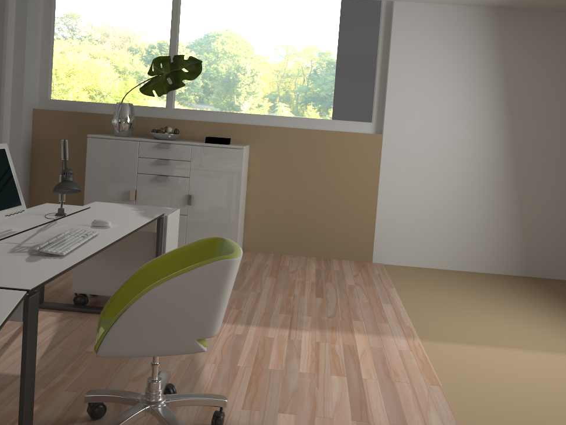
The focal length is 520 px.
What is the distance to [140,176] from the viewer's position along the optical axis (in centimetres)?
495

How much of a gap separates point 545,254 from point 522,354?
7.16 ft

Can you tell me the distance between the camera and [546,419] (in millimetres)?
2641

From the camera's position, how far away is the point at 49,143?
5340 millimetres

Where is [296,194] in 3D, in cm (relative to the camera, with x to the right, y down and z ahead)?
(14, -18, 526)

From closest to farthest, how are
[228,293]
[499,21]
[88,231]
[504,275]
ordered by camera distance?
[228,293]
[88,231]
[499,21]
[504,275]

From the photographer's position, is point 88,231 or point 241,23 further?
point 241,23

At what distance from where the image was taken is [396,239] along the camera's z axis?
17.3ft

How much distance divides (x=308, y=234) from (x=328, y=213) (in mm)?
301

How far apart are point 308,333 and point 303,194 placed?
204 cm

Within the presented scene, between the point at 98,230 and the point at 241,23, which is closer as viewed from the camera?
the point at 98,230

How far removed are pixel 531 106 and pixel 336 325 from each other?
3066 mm

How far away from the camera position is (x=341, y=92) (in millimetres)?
5168

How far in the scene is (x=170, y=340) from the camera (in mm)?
2054

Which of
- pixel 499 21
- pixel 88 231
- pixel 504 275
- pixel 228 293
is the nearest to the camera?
pixel 228 293

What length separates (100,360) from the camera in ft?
9.49

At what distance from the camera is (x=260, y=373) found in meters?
2.89

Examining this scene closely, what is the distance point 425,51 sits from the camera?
494cm

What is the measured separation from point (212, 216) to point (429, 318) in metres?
2.18

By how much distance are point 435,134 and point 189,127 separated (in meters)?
2.48

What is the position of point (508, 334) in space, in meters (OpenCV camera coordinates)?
(1.57, 0.84, 3.70)

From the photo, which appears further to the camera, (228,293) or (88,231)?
(88,231)

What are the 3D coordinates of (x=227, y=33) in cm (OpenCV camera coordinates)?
(-58, -183, 514)
